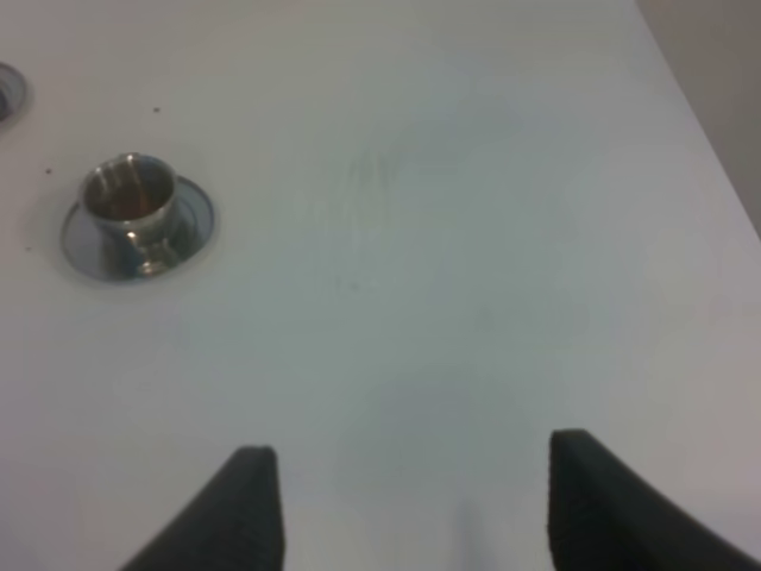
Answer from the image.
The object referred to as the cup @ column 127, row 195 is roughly 2.9 inches long.
